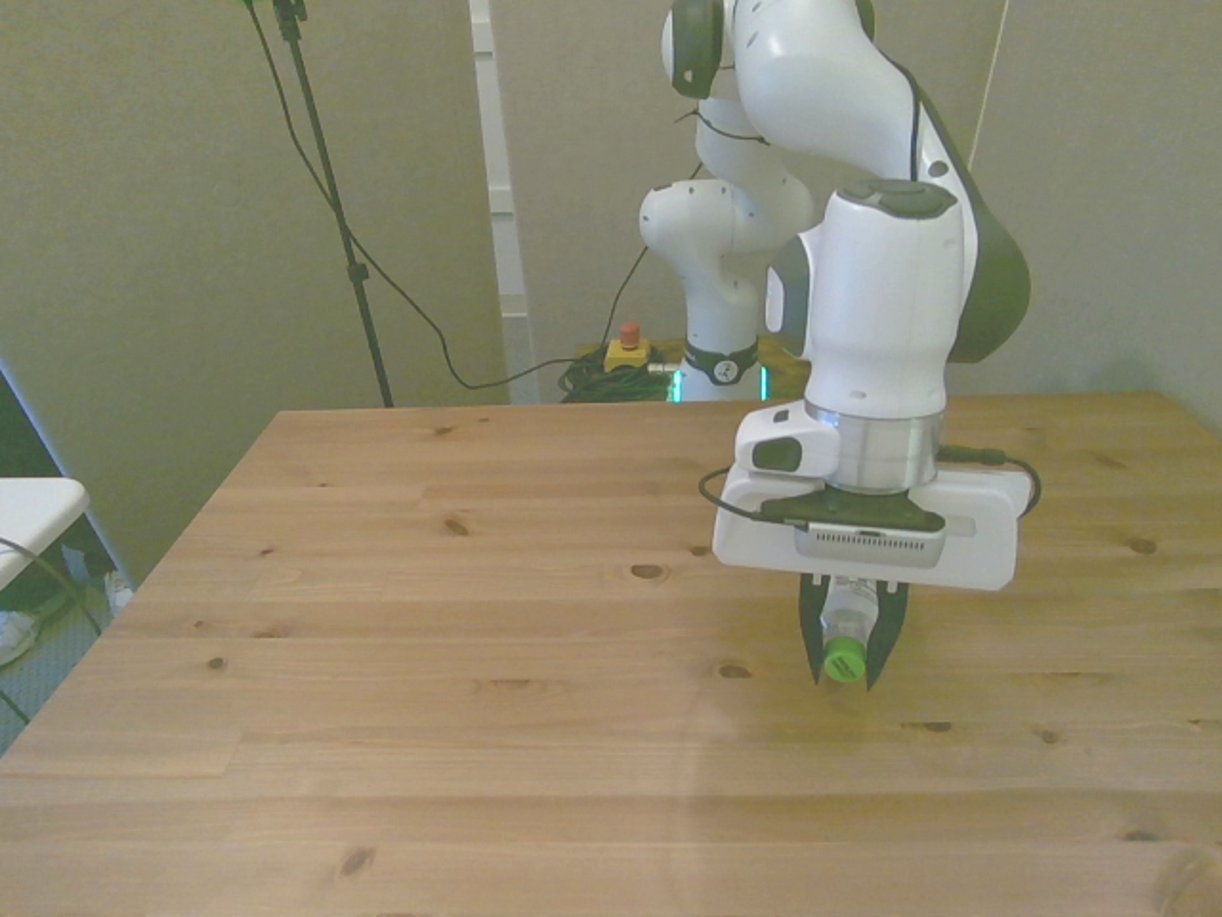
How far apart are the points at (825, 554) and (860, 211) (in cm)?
22.4
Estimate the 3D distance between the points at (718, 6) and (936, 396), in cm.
48.7
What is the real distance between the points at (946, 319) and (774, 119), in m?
0.289
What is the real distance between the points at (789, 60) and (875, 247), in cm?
26.2
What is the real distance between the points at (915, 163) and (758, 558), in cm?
32.6
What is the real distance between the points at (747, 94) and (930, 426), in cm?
34.4
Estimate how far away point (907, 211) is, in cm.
41.0
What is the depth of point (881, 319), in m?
0.424
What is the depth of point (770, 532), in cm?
51.5
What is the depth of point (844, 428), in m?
0.454
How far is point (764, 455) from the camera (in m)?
0.481
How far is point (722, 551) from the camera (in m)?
0.529
